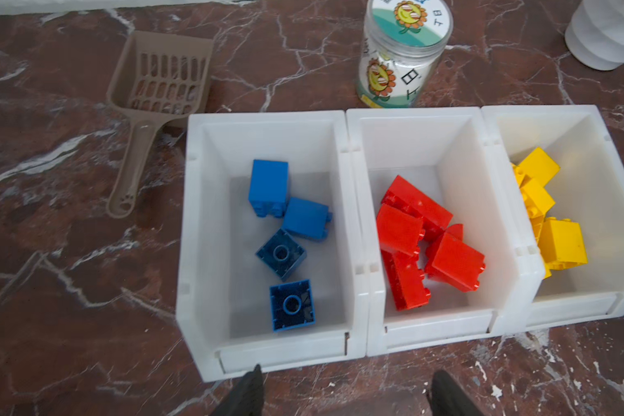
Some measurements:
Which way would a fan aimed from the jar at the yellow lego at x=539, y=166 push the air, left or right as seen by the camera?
right

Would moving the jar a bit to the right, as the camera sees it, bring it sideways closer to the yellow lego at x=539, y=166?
yes

